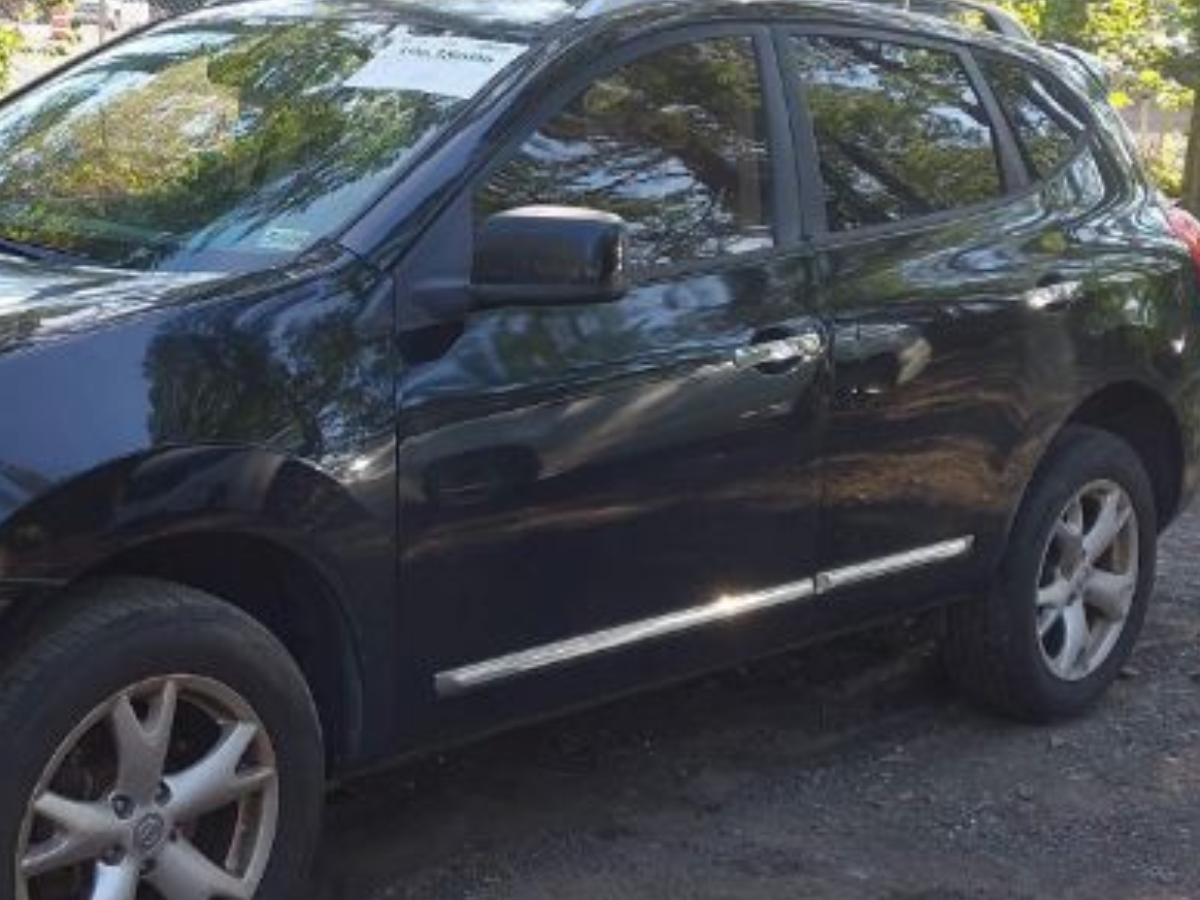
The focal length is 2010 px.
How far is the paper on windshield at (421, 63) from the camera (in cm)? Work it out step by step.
Edges: (343, 84), (522, 45)
Actual size: about 36.8 cm
Size in the image = sqrt((522 - 343)^2 + (84 - 45)^2) = 183 px
Depth = focal length * actual size / size in the image = 2010 * 36.8 / 183 = 404.2 cm
